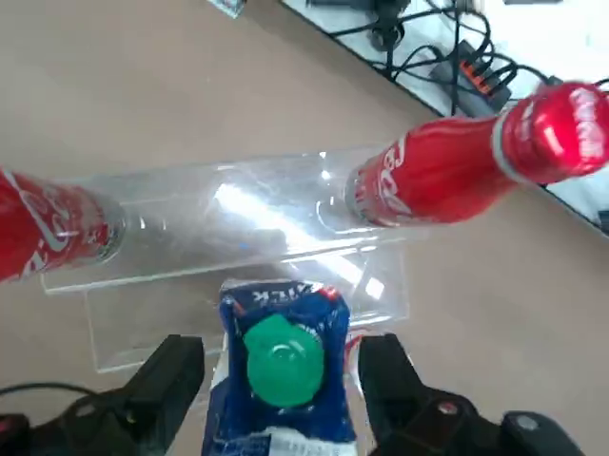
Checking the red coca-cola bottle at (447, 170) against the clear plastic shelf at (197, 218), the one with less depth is the red coca-cola bottle.
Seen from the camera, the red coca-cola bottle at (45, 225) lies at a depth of 155 millimeters.
